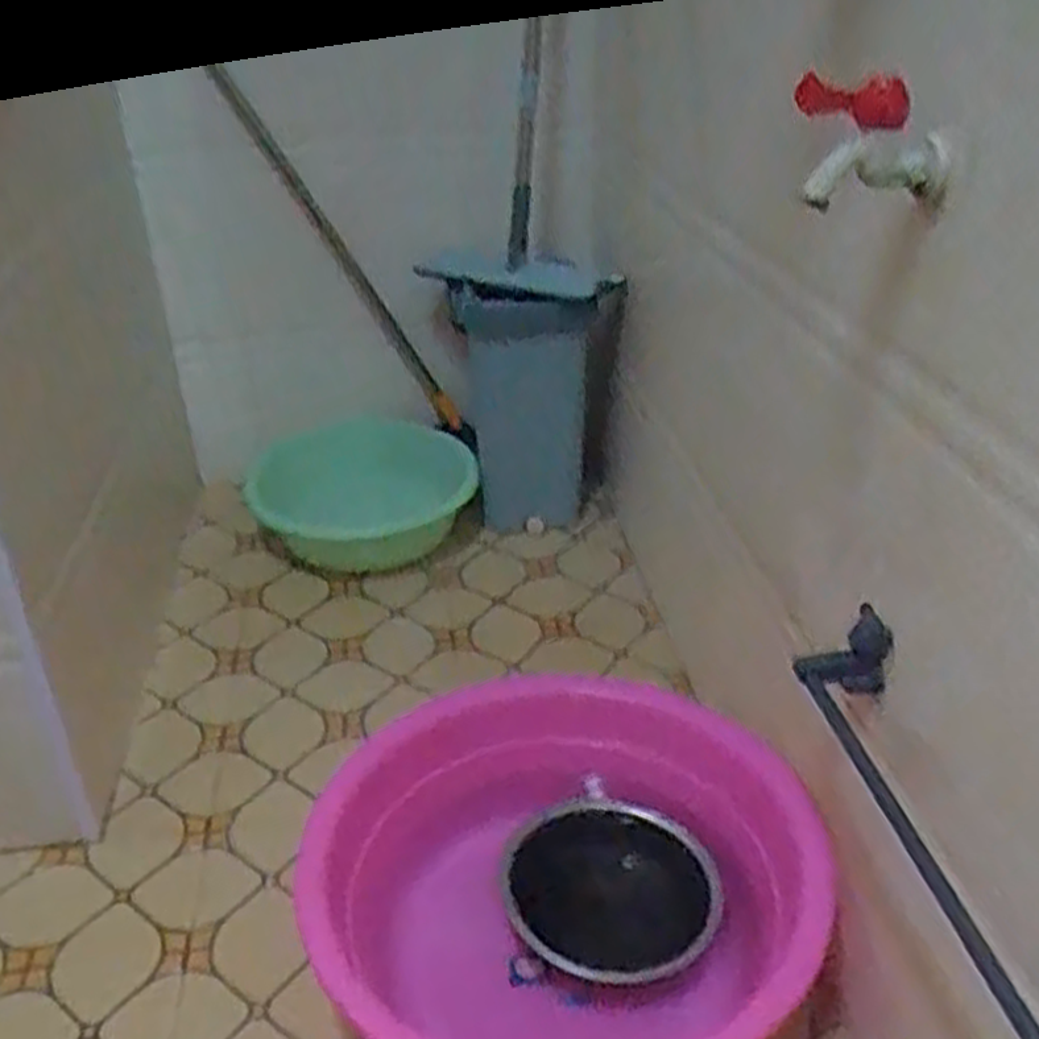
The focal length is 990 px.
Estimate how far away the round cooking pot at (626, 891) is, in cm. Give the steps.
Endpoints: (502, 895), (724, 895)
True size: about 21.3 cm
Size in pixels = 724 - 502 = 222 px
Distance = focal length * true size / size in pixels = 990 * 21.3 / 222 = 95.0 cm
